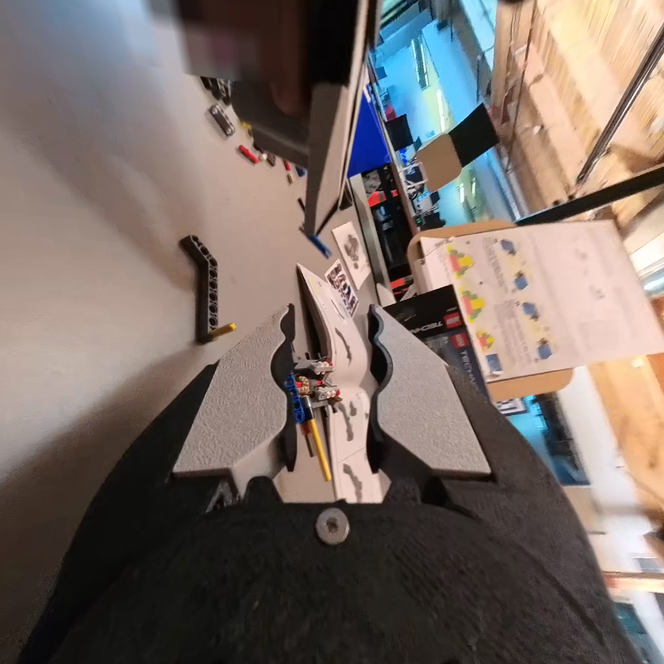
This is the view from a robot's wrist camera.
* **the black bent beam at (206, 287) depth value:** 0.17 m.
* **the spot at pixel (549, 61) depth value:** 4.33 m.
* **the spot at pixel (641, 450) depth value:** 4.79 m.
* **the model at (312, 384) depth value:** 0.23 m.
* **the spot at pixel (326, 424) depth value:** 0.26 m.
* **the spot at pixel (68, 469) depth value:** 0.10 m.
